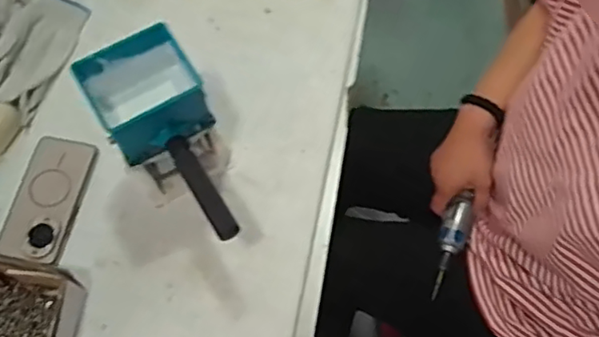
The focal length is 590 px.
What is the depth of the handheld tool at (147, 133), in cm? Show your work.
Edge pixels: (117, 41), (232, 239)
True span across the view ≈ 26.0 cm
Span in the image = √((232 - 117)² + (239 - 41)²) = 229 px
Distance = focal length · true span / span in the image = 590 · 26.0 / 229 = 67.0 cm
